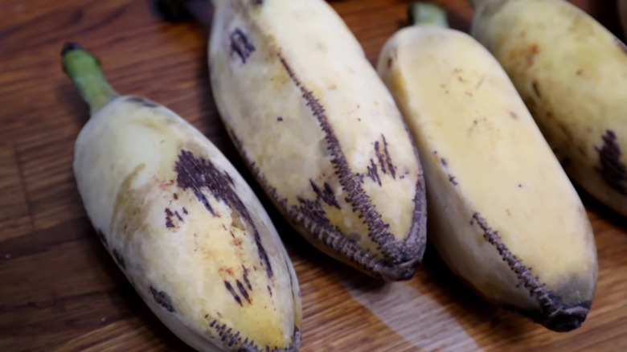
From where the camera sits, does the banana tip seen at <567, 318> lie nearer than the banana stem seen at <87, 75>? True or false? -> true
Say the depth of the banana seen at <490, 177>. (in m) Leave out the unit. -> 0.282
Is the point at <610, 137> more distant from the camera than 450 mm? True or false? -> false
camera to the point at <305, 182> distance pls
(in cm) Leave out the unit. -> 28.2
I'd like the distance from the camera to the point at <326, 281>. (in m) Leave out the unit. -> 0.303
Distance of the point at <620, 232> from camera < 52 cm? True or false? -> true
